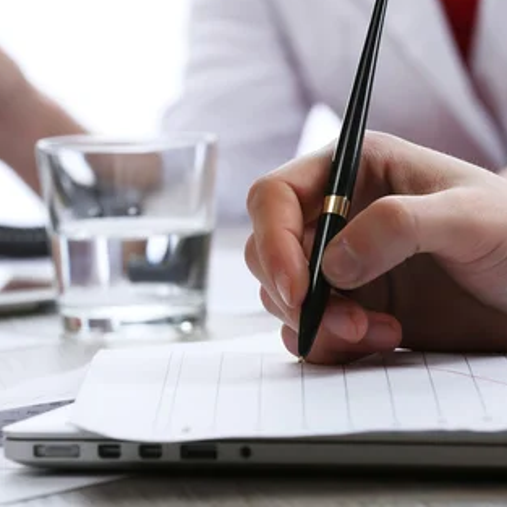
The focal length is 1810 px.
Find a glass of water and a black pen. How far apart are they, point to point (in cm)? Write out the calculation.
Glass of water: at (130, 232), depth ≈ 83.9 cm
Black pen: at (344, 174), depth ≈ 64.9 cm
Offset in the image plane ≈ 9.1 cm
Depth offset = 83.9 − 64.9 = 19.0 cm
Total distance = √(offset in the image plane² + depth offset²) = √(9.1² + 19.0²) = 21.1 cm
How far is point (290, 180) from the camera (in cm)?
66.3
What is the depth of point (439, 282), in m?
0.676
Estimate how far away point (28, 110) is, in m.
1.251
